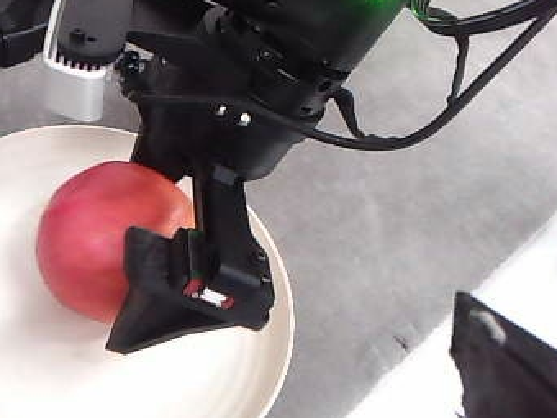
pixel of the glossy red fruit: (97, 230)
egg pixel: No egg in view.
